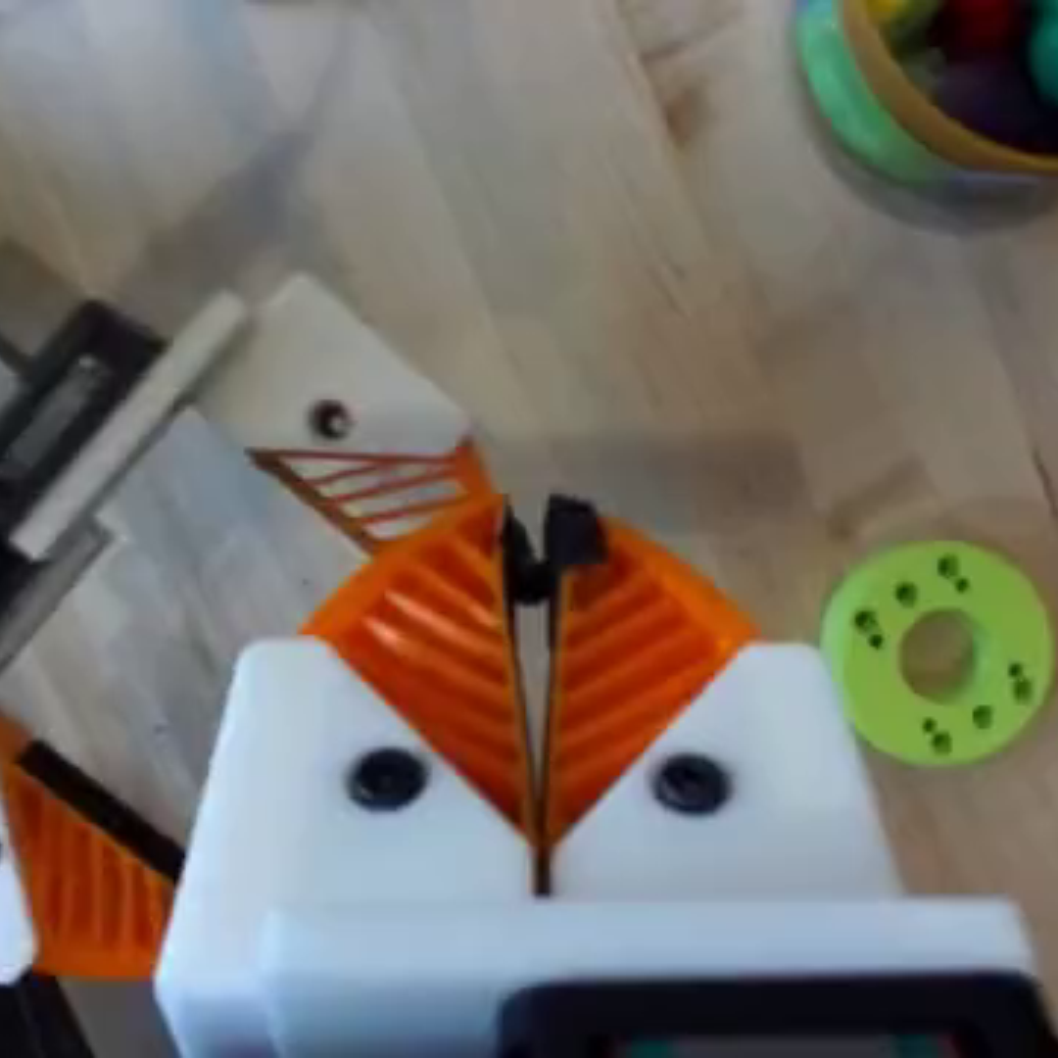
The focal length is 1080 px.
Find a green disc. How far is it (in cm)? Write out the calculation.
Position in the image: (944, 583)
Endpoints: (901, 548), (984, 756)
Apparent size = √((984 − 901)² + (756 − 548)²) = 224 px
Real size ≈ 8.7 cm
Depth = focal length × real size ÷ apparent size = 1080 × 8.7 ÷ 224 = 41.9 cm
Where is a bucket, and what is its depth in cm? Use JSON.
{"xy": [903, 136], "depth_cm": 35.6}
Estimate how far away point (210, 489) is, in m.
0.421
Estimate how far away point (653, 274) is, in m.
0.427
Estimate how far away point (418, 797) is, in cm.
12.4
